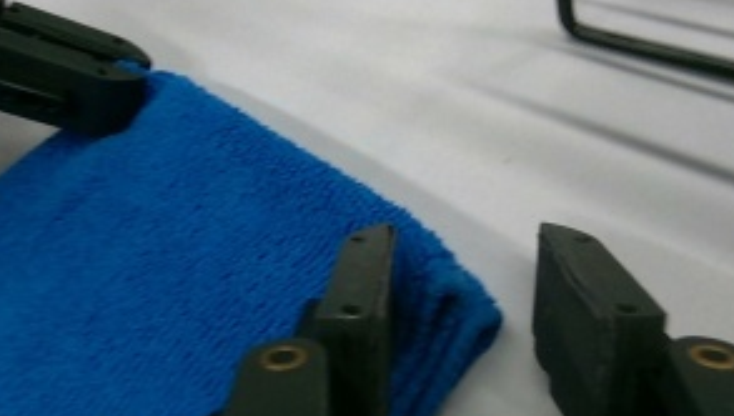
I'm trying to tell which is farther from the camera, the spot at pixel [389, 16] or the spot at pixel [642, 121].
the spot at pixel [389, 16]

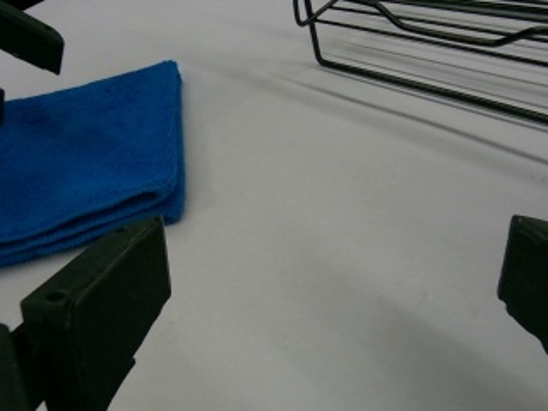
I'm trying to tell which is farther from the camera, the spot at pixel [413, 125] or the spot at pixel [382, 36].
the spot at pixel [382, 36]

